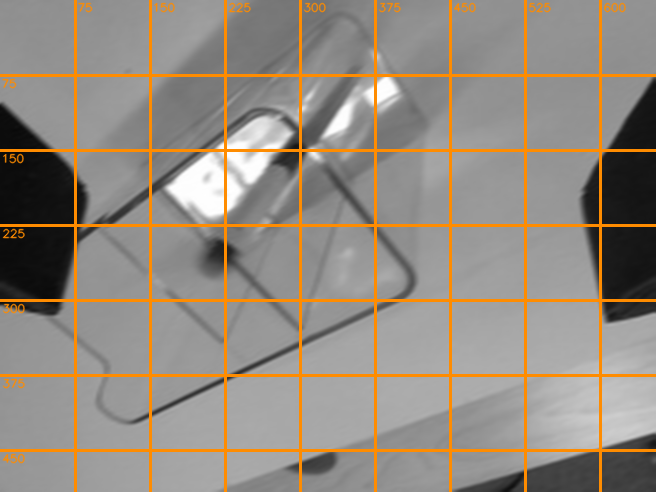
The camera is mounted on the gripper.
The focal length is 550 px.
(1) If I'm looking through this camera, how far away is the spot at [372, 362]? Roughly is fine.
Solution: 0.31 metres.
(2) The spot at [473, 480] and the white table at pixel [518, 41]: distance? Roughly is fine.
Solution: 0.31 metres.
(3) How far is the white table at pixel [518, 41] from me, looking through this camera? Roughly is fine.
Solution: 0.20 metres.
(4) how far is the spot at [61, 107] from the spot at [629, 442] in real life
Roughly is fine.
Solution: 1.41 metres.
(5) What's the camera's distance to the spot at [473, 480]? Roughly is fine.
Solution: 0.39 metres.
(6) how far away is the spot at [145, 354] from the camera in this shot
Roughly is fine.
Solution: 0.22 metres.
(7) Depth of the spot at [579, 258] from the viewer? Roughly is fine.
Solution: 0.24 metres.
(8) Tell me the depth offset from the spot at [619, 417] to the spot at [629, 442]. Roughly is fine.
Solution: 0.93 metres.
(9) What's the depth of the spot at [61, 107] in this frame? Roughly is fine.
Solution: 0.25 metres.
